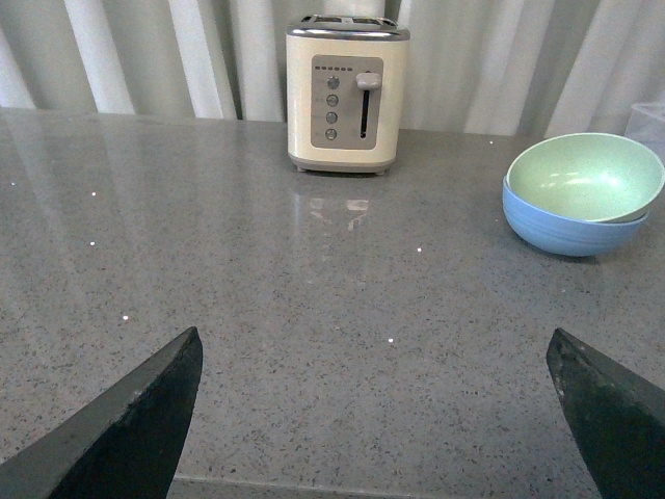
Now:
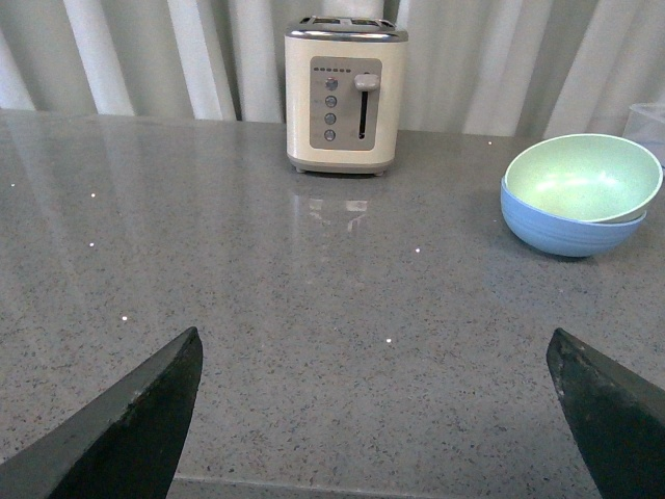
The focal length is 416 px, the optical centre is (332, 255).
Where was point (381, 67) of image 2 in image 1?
[383, 65]
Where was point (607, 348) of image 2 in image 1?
[609, 348]
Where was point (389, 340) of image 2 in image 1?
[391, 340]
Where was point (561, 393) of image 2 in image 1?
on the gripper
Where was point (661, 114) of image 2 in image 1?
[662, 113]
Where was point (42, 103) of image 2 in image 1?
[42, 101]
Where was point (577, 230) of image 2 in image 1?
[579, 229]
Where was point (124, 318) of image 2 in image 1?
[125, 317]
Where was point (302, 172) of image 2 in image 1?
[303, 171]
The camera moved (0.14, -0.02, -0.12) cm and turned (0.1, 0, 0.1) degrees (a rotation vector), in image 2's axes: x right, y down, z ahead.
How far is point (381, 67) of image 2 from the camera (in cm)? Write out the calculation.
Match in image 1: (383, 65)
Lens distortion: small
Without the rotation = (383, 65) rotated by (-0.1, 0, -0.1) degrees = (383, 66)
Parallax in x = 383 − 381 = 2 px, too small to triangulate
Depth by eye ≈ 48.0 cm
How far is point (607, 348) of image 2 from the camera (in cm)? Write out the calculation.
Match in image 1: (609, 348)
Lens distortion: small
Without the rotation = (609, 348) rotated by (-0.1, 0, -0.1) degrees = (609, 348)
Parallax in x = 609 − 607 = 2 px, too small to triangulate
Depth by eye ≈ 31.1 cm
